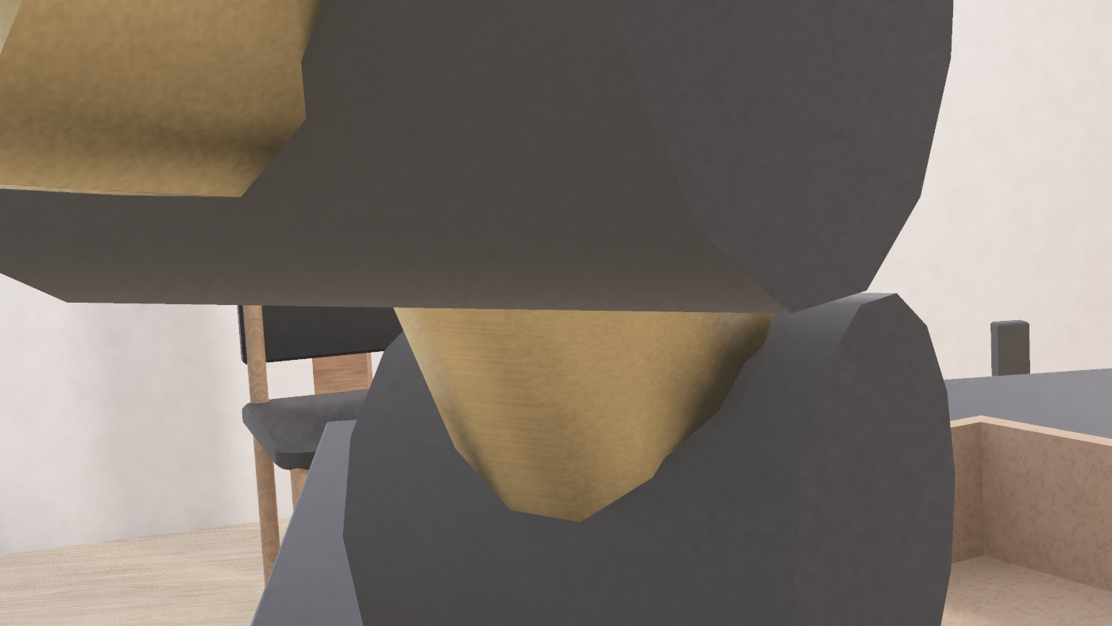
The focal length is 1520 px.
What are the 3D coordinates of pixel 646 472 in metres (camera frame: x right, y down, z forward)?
(0.018, 0.032, 0.311)

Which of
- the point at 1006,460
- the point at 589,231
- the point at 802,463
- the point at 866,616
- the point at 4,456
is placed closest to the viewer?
the point at 589,231

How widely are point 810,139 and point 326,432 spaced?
113.7cm

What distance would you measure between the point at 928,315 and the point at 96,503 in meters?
2.122

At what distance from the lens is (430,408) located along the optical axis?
0.347 metres

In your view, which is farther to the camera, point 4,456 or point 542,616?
point 4,456

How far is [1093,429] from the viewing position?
112.0 centimetres

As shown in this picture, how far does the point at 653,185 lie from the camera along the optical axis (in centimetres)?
14.0

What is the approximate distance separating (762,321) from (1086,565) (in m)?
0.494

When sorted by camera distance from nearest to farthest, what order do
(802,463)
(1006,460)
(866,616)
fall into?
(802,463) → (866,616) → (1006,460)

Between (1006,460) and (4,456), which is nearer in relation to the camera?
(1006,460)

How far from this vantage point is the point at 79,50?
0.130 meters

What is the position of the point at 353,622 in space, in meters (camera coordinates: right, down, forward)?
(-0.101, 0.155, 0.763)

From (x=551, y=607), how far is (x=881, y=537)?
74 millimetres

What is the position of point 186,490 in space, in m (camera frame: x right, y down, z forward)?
(-0.829, 0.398, 3.418)

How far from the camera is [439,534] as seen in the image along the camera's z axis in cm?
33.8

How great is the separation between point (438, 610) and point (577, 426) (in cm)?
6.7

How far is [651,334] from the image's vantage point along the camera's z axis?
0.976 ft

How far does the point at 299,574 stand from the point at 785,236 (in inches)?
28.78

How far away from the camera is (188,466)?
3415 millimetres

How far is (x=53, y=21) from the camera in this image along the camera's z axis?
0.126 meters

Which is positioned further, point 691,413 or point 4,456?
point 4,456

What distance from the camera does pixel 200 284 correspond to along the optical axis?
0.639 feet
